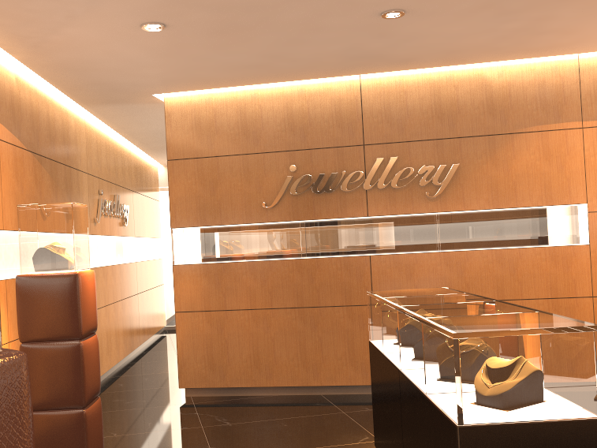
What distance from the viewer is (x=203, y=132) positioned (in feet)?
24.8

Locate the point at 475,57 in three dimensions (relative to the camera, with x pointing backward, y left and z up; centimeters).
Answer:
(-682, -170, 160)

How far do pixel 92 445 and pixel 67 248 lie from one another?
143 cm

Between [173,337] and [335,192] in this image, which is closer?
[335,192]

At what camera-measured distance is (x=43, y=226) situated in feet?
16.2

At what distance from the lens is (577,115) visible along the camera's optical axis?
7023 mm

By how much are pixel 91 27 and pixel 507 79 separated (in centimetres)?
412

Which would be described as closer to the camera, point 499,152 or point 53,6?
point 53,6

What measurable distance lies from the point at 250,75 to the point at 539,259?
11.2 feet

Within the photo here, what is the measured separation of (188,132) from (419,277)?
2.91 metres

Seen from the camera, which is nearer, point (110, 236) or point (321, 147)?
point (321, 147)

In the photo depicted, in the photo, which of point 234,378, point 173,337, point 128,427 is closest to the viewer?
point 128,427

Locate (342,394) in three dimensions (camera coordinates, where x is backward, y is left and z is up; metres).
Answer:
(-7.35, -0.46, -1.79)

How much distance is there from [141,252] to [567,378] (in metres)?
9.63

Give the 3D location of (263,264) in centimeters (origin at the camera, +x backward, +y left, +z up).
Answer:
(-745, 38, -43)

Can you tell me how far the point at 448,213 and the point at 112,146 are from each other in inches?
200

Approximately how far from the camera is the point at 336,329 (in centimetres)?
733

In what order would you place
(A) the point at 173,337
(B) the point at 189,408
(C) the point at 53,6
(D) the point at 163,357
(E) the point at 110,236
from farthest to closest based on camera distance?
(A) the point at 173,337 > (D) the point at 163,357 > (E) the point at 110,236 > (B) the point at 189,408 > (C) the point at 53,6

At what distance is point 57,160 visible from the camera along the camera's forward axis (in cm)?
724

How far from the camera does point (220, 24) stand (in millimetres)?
5315

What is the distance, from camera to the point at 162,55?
19.9 feet

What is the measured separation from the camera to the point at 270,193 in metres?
7.46

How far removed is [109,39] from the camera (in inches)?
217
